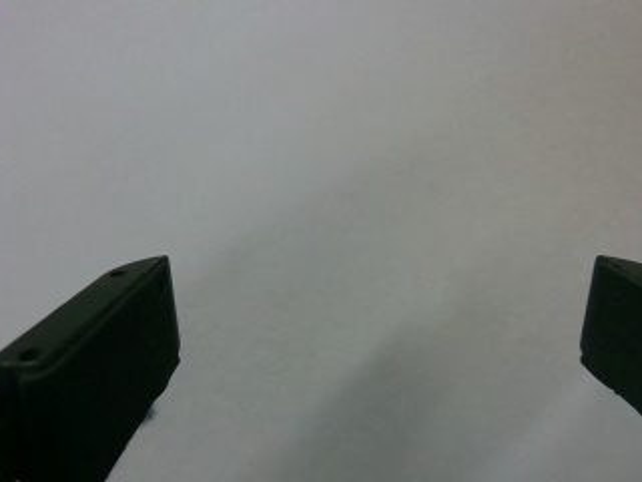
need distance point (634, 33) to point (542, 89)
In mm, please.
about 57 mm
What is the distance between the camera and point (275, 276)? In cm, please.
about 17.2 cm
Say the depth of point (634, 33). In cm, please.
about 19.6 cm
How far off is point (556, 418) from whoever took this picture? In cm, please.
about 12.9 cm
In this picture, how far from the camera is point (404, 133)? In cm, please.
about 19.4 cm
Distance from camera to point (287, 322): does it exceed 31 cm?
no
